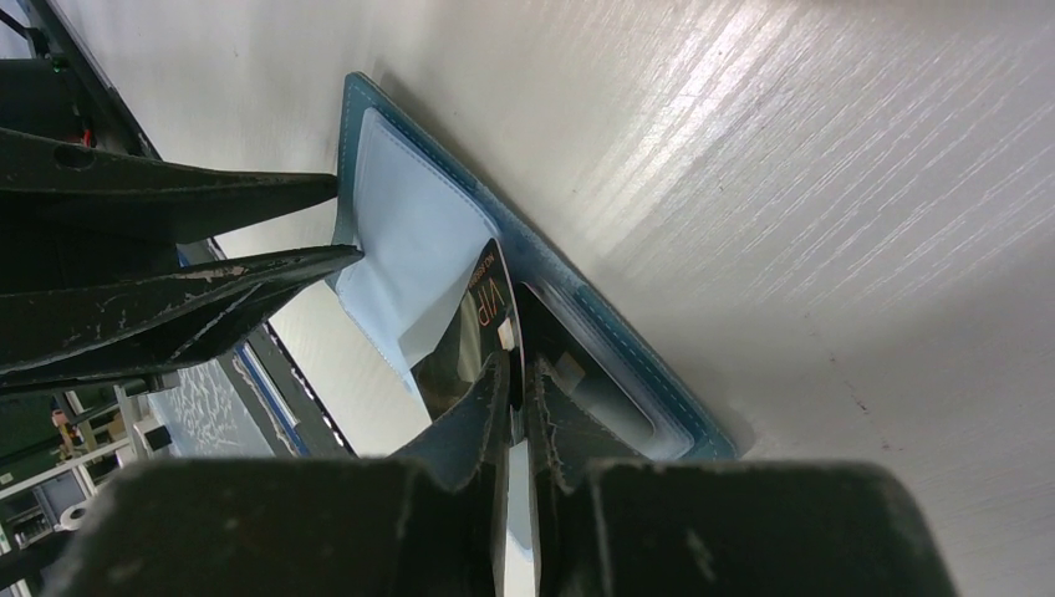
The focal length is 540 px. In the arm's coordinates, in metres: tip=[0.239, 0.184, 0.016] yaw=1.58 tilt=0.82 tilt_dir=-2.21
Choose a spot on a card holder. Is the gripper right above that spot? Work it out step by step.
Card holder: pixel (423, 217)
Spot straight below the gripper: (550, 341)
Error right in the image: about -0.047 m
Error up in the image: about 0.030 m
Image right, in the arm's axes = (cos(yaw), sin(yaw)) = (cos(1.58), sin(1.58)) = (-0.009, 1.000)
Image up, in the arm's axes = (-sin(yaw), cos(yaw)) = (-1.000, -0.009)
Move = error right * image right + error up * image up = -0.047 * (-0.009, 1.000) + 0.030 * (-1.000, -0.009) = (-0.030, -0.047) m
New position = tip + move = (0.239, 0.184) + (-0.030, -0.047) = (0.209, 0.137) m
Length of the move = sqrt((-0.030)^2 + (-0.047)^2) = 0.056 m
Lined up (within 0.02 m)? 0.056 >= 0.02, so no
